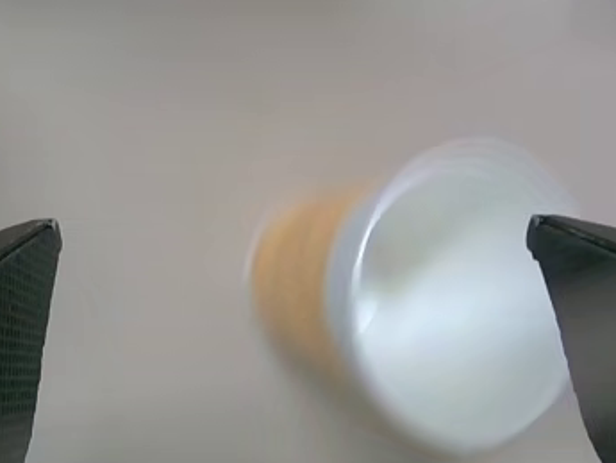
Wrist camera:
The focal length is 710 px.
Q: How far from the camera would you say the spot at x=415, y=183 is?
a: 1 inch
b: 2 inches
c: 4 inches
d: 7 inches
A: d: 7 inches
Q: How far from the camera would you say the spot at x=291, y=387 is?
a: 6 inches
b: 10 inches
A: b: 10 inches
Q: How far from the camera would you say the spot at x=354, y=274 is?
a: 4 inches
b: 7 inches
c: 1 inch
d: 2 inches
A: b: 7 inches
